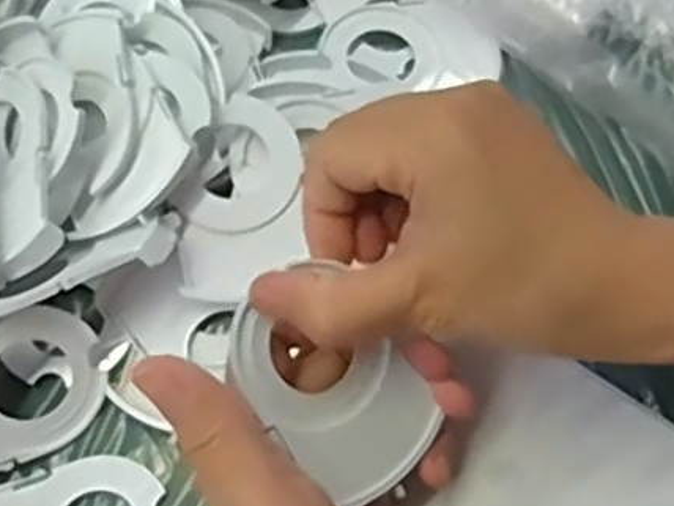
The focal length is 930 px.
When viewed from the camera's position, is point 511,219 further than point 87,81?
No

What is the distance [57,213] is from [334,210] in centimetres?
11.4

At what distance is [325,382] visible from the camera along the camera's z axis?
0.31 meters

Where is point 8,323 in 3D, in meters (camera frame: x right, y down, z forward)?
(-0.116, 0.025, 0.335)

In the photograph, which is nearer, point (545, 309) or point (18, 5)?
point (545, 309)

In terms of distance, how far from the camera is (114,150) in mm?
350

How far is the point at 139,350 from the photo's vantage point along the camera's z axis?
35.7 centimetres

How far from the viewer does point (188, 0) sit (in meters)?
0.41

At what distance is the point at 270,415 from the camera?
28.7 cm

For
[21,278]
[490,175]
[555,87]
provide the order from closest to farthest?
[490,175]
[21,278]
[555,87]

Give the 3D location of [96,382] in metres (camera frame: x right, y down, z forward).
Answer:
(-0.089, 0.047, 0.351)

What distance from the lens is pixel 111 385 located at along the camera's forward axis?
13.90 inches

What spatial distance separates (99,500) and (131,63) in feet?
0.53

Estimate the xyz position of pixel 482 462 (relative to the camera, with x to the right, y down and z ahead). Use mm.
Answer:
(52, 74, 334)

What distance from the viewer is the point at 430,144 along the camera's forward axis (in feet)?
0.87

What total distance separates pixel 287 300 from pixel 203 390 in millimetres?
38

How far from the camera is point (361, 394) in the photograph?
29.6 cm

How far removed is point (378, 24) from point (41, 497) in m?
0.23

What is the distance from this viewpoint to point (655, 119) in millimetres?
371

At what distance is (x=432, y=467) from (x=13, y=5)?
0.803 feet

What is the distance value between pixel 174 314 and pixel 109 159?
6.4cm

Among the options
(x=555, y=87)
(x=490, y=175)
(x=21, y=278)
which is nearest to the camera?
(x=490, y=175)

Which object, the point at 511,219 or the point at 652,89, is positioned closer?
the point at 511,219
